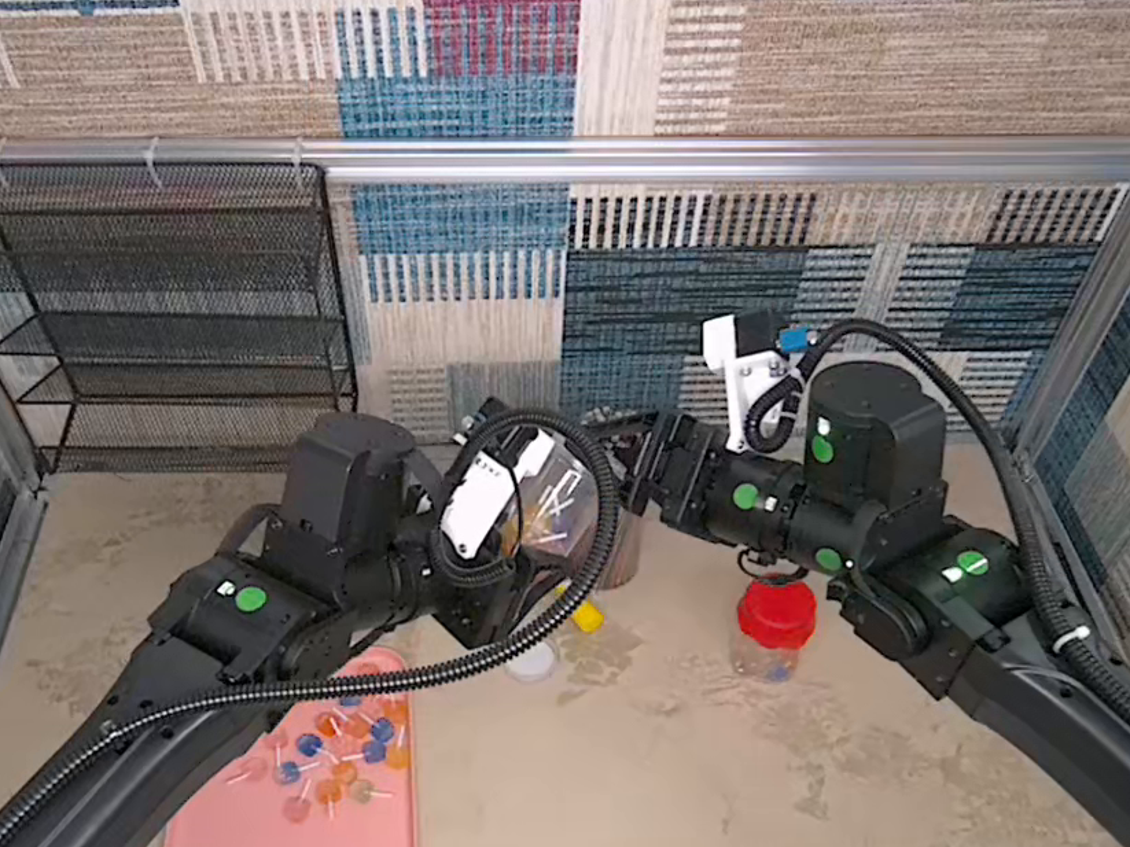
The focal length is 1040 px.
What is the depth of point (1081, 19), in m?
0.89
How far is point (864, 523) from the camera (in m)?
0.54
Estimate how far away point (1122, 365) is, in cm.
109.8
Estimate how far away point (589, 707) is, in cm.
102.3
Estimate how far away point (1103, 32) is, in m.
0.90
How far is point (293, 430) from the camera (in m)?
1.25
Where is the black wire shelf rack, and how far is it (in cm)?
(116, 306), 110.6 cm
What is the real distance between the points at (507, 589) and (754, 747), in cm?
46.1
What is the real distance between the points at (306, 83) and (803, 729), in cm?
75.2
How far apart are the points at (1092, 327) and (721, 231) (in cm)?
42.7
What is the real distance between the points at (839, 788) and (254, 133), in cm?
80.9
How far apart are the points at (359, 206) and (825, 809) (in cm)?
72.5
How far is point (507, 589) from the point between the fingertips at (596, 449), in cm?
13.6
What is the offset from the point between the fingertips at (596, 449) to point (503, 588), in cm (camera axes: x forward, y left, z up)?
-8.0, 6.5, -9.2
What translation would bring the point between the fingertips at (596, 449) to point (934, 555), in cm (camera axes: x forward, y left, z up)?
-16.1, -16.3, -7.2
